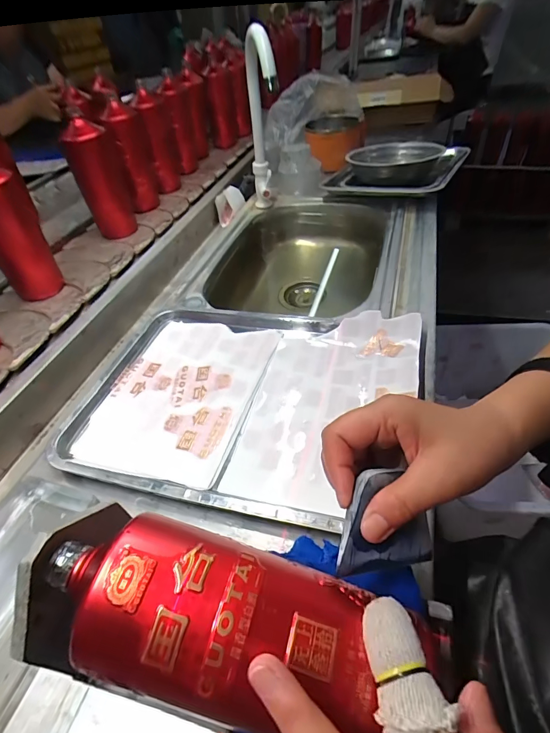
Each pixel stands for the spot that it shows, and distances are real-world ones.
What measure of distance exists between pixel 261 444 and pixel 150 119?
79.9 cm

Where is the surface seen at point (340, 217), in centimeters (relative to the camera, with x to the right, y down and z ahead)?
(14.9, -34.1, 87.6)

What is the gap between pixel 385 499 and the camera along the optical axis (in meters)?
0.22

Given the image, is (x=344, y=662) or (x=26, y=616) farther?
(x=26, y=616)

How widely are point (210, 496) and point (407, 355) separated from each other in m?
0.28

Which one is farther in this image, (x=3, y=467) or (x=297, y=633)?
(x=3, y=467)

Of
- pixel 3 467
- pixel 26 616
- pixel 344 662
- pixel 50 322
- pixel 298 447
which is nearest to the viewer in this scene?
pixel 344 662

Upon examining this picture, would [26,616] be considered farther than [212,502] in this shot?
No

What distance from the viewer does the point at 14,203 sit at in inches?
21.92

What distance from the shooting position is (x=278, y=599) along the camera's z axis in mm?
198

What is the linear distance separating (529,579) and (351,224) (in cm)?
77.8

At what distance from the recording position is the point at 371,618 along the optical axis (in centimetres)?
19.0

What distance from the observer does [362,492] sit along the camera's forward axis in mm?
230

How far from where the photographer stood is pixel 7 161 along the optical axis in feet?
2.57

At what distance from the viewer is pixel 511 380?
0.30 meters

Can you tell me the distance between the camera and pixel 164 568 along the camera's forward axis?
0.20 meters

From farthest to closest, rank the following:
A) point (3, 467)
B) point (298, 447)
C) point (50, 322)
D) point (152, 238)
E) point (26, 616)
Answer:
point (152, 238) → point (50, 322) → point (3, 467) → point (298, 447) → point (26, 616)

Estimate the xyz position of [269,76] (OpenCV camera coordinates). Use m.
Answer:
(-0.008, -0.449, 0.592)

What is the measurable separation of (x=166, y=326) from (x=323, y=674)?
486 millimetres

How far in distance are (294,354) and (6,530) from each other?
347 millimetres

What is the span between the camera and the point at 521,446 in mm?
243

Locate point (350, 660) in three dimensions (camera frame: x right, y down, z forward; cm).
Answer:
(3.6, 14.3, 18.5)

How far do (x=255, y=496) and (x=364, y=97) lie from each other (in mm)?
1370
